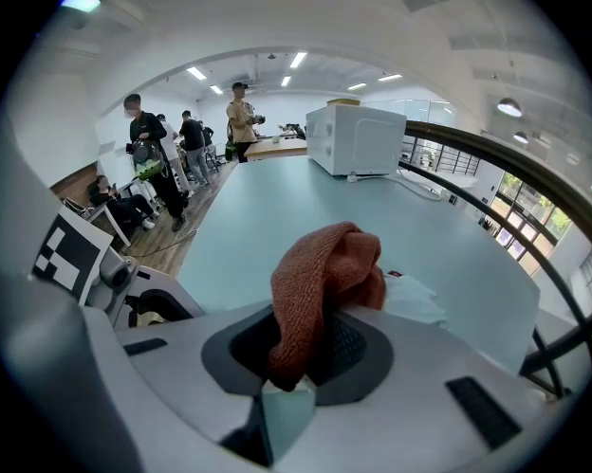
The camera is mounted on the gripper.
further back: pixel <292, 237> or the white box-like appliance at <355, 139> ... the white box-like appliance at <355, 139>
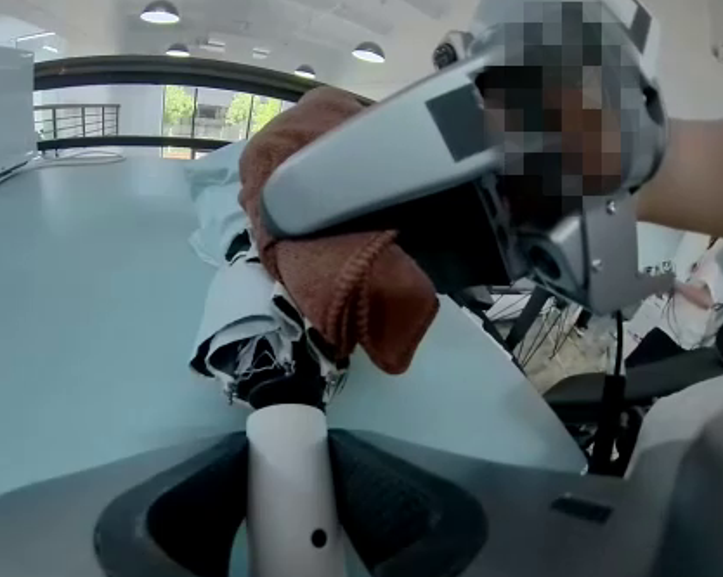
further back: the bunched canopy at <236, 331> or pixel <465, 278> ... pixel <465, 278>
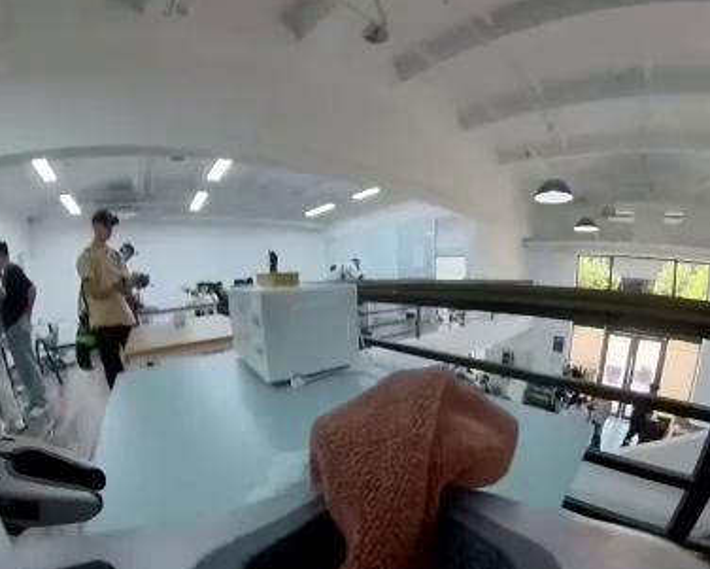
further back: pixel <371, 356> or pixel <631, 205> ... pixel <631, 205>
